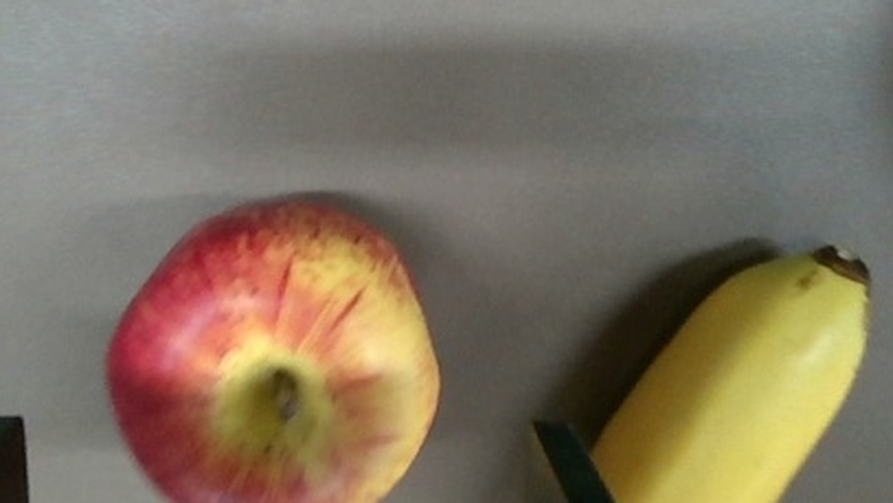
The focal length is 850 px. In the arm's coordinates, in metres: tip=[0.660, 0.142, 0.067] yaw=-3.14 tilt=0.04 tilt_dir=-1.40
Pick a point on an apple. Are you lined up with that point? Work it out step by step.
Apple: at (270, 356)
Where the gripper would land: (281, 435)
Offset right in the image ≈ -0.002 m
Offset up in the image ≈ 0.018 m
Image right, in the arm's axes = (cos(yaw), sin(yaw)) = (cos(-3.14), sin(-3.14)) = (-1.000, -0.002)
Image up, in the arm's axes = (-sin(yaw), cos(yaw)) = (0.002, -1.000)
Move = offset right × image right + offset up × image up = -0.002 × (-1.000, -0.002) + 0.018 × (0.002, -1.000) = (0.002, -0.018) m
Target = tip + move = (0.660, 0.142) + (0.002, -0.018) = (0.662, 0.124) m
Distance to move = √(0.002² + (-0.018)²) = 0.018 m
Lined up (within 0.02 m)? 0.018 < 0.02, so yes
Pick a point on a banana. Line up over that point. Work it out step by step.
Banana: at (701, 453)
Where the gripper would land: (281, 435)
Offset right in the image ≈ 0.099 m
Offset up in the image ≈ -0.015 m
Image right, in the arm's axes = (cos(yaw), sin(yaw)) = (cos(-3.14), sin(-3.14)) = (-1.000, -0.002)
Image up, in the arm's axes = (-sin(yaw), cos(yaw)) = (0.002, -1.000)
Move = offset right × image right + offset up × image up = 0.099 × (-1.000, -0.002) + (-0.015) × (0.002, -1.000) = (-0.099, 0.015) m
Target = tip + move = (0.660, 0.142) + (-0.099, 0.015) = (0.561, 0.157) m
Distance to move = √((-0.099)² + 0.015²) = 0.100 m
Lined up to begin with (within 0.02 m)? 0.100 ≥ 0.02, so no
